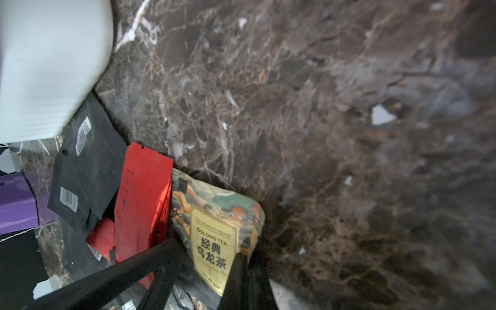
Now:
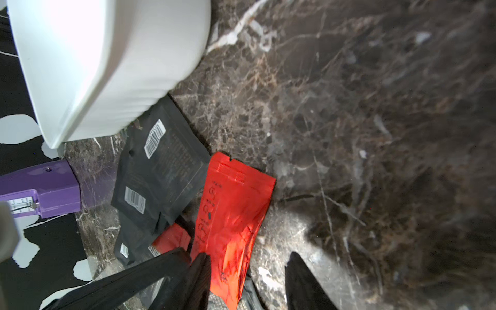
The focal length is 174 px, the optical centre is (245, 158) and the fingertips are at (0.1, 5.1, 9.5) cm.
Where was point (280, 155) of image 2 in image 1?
[175, 137]
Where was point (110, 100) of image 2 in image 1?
[16, 94]
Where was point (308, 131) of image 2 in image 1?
[189, 112]
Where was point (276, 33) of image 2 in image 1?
[158, 28]
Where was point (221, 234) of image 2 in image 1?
[134, 219]
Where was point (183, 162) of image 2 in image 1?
[105, 155]
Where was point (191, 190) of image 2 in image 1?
[114, 181]
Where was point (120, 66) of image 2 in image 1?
[5, 59]
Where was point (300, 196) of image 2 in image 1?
[193, 173]
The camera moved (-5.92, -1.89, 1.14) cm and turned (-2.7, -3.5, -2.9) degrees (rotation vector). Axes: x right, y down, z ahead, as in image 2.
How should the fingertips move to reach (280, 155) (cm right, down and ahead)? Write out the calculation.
In image 1: (175, 137)
Lens distortion: small
Corrected for the turn = (175, 137) rotated by (2.7, 3.5, 2.9) degrees = (188, 126)
Disparity in x = 188 - 280 = -92 px
Pixels from centre = 188 - 245 = -57 px
Depth = (focal length * move right - pixels from centre * move ahead) / disparity = (174 * (-5.92) - (-57) * 1.14) / (-92) = (-1030.08 - (-64.98)) / (-92) = -965.1 / (-92) = 10.5 cm
Right of the camera = (x - centre x) * depth / focal length = (280 - 245) * 10.5 / 174 = 2.1 cm
Down from the camera = (y - centre y) * depth / focal length = (155 - 158) * 10.5 / 174 = -0.2 cm
From the fingertips = (right, down, depth) - fingertips = (2.1, -0.2, 10.5) - (0.1, 5.1, 9.5) = (2.0, -5.3, 1.0) cm
Would the fingertips close on that exact spot? no
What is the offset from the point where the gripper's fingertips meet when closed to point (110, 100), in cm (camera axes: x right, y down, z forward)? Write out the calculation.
In image 1: (16, 94)
Lens distortion: small
Corrected for the turn = (16, 94) rotated by (2.7, 3.5, 2.9) degrees = (42, 79)
Disparity in x = 42 - 110 = -68 px
Pixels from centre = 42 - 245 = -203 px
Depth = (focal length * move right - pixels from centre * move ahead) / disparity = (174 * (-5.92) - (-203) * 1.14) / (-68) = (-1030.08 - (-231.42)) / (-68) = -798.66 / (-68) = 11.7 cm
Right of the camera ≈ -9.0 cm
Down from the camera ≈ -3.7 cm
From the fingertips = (right, down, depth) - fingertips = (-9.0, -3.7, 11.7) - (0.1, 5.1, 9.5) = (-9.1, -8.8, 2.2) cm
Would the fingertips close on that exact spot? no
